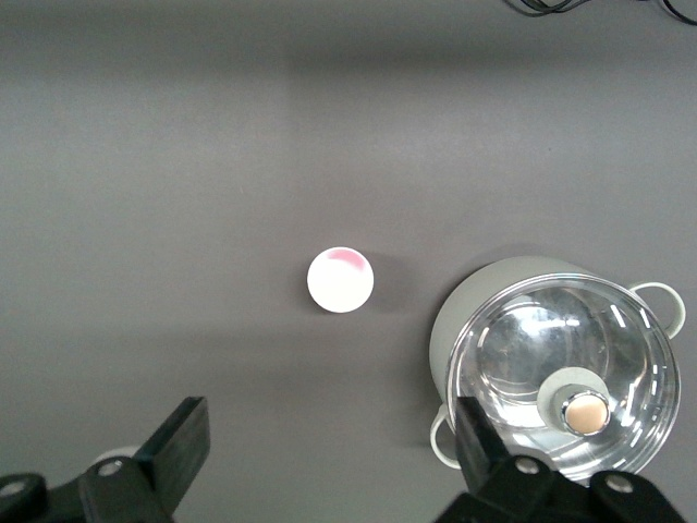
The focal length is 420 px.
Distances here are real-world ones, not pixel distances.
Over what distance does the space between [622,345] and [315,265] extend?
381mm

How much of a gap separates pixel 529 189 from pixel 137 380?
1.981ft

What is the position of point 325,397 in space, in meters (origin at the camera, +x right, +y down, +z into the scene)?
(-0.037, 0.189, 0.595)

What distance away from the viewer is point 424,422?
59.4 centimetres

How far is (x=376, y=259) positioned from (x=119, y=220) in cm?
35.5

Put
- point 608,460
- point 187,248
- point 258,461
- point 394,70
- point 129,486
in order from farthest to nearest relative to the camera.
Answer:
point 258,461 → point 187,248 → point 394,70 → point 608,460 → point 129,486

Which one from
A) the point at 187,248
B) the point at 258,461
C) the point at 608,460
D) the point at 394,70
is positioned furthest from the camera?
the point at 258,461

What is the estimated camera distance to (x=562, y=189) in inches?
21.42

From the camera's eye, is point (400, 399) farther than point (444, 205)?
Yes

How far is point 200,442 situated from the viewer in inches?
5.75

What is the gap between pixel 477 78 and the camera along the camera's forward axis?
1.740 ft

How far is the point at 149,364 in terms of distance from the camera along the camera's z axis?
0.60m

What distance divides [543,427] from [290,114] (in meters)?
0.51

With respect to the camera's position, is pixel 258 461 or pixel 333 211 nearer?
pixel 333 211

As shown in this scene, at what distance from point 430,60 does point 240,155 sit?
0.895 feet

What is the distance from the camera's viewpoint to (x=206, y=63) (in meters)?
0.54

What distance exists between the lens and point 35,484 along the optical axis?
9.9cm

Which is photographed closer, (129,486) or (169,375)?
(129,486)

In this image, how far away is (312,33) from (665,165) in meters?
0.48

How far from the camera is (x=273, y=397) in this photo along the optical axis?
1.961ft

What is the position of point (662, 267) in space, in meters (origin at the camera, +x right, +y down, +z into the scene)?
(0.412, 0.006, 0.552)

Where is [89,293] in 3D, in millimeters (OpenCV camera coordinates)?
(-368, 43, 587)

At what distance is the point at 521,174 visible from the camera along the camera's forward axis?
54.4 centimetres
